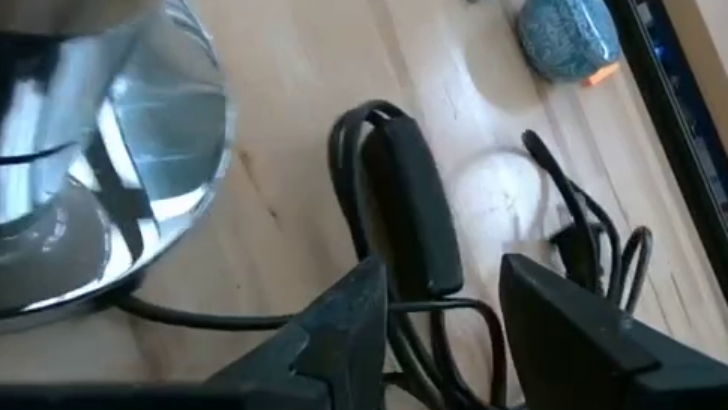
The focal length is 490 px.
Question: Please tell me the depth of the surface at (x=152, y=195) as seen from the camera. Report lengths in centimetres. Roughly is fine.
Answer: That's 12 centimetres.

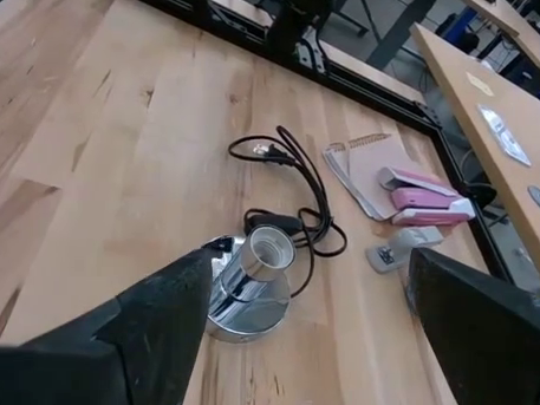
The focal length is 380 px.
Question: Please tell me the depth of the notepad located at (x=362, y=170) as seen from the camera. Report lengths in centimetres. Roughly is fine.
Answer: That's 56 centimetres.

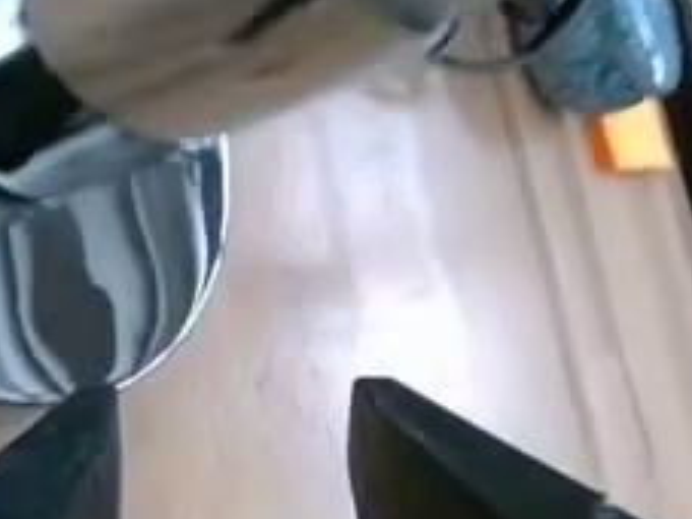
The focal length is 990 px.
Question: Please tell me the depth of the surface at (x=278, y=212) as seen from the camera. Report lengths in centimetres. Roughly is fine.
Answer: That's 22 centimetres.

